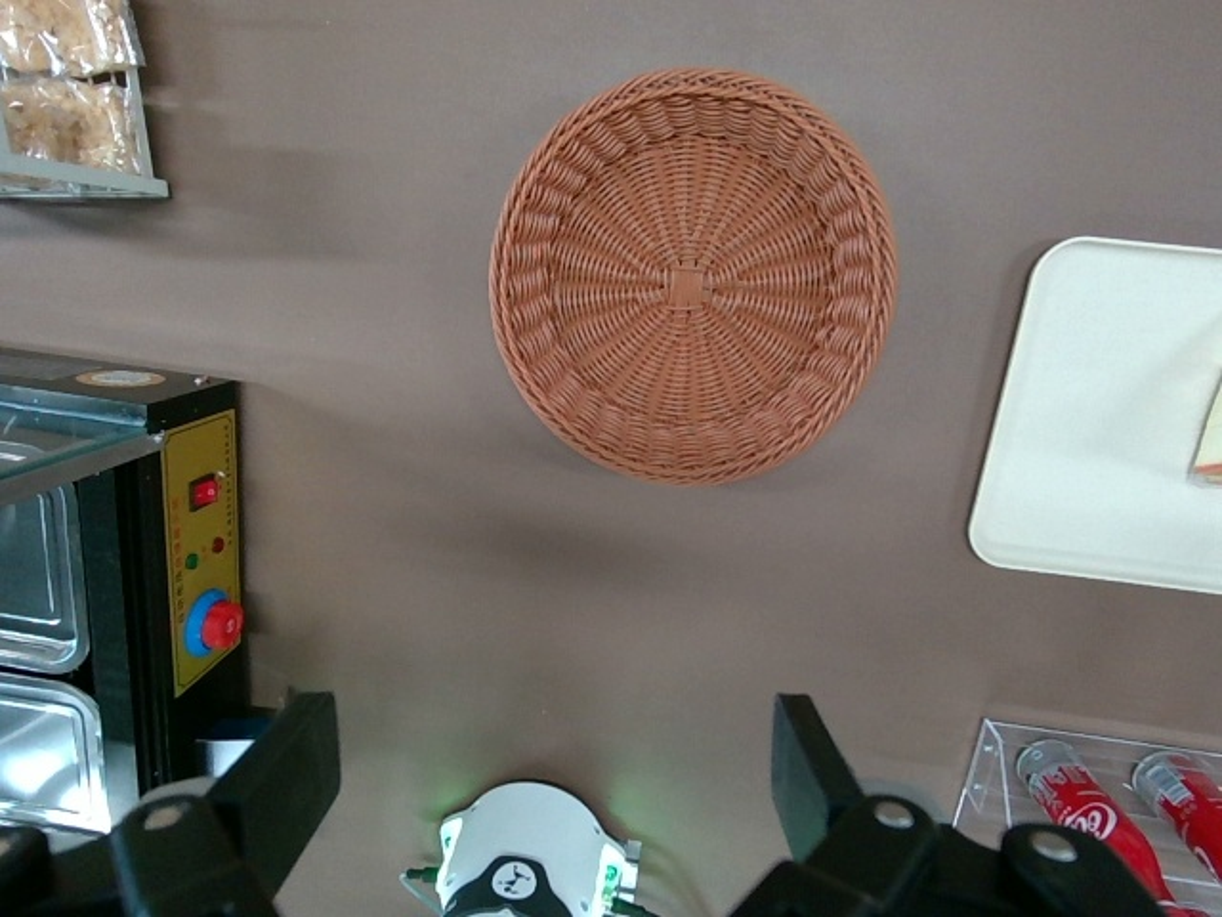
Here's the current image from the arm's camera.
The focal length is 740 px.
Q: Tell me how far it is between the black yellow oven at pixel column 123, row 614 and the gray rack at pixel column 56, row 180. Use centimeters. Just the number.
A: 32.1
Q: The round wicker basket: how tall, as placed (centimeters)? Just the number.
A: 5.9
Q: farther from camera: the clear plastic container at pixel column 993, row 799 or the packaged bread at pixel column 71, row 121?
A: clear plastic container
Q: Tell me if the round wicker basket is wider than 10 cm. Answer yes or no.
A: yes
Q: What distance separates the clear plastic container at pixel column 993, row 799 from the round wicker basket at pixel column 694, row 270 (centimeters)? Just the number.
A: 55.1
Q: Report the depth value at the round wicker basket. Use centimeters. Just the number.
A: 57.4
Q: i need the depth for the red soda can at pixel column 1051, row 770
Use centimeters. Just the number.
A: 62.9
